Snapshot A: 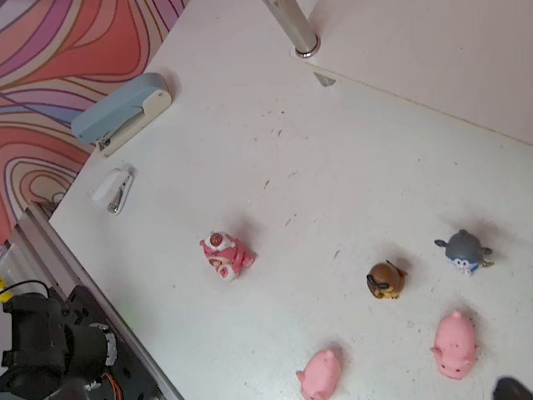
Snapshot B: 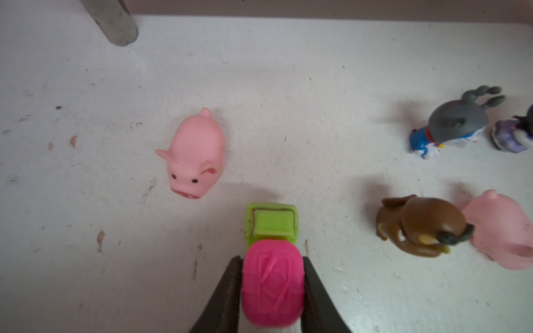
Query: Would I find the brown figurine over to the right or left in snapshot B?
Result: right
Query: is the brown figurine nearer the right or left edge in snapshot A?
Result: right
